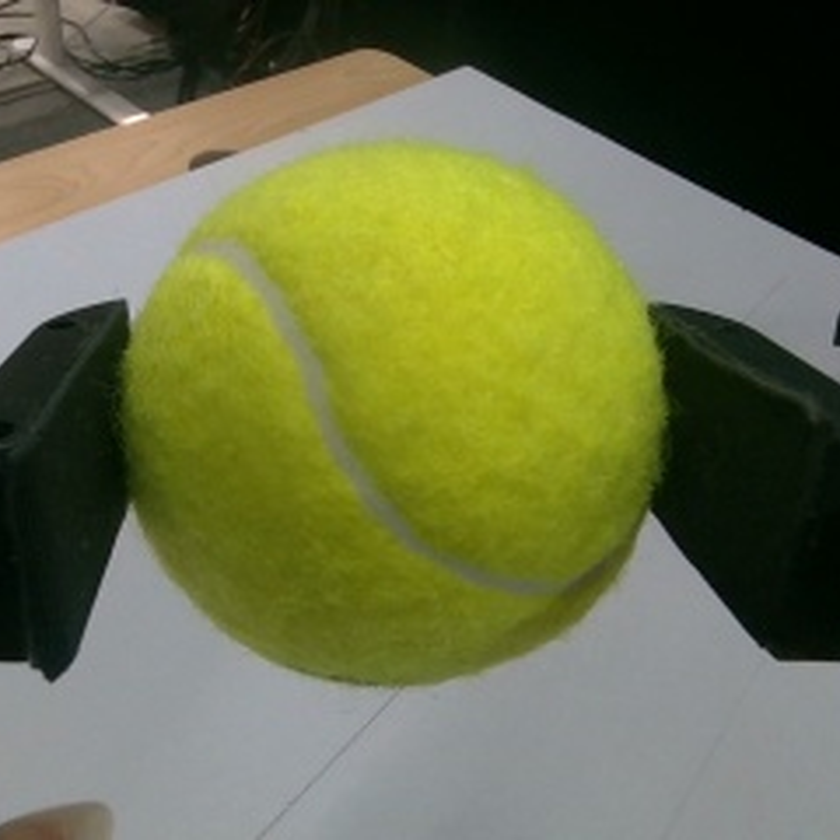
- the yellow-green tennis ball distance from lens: 7.8cm
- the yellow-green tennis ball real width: 6.7cm
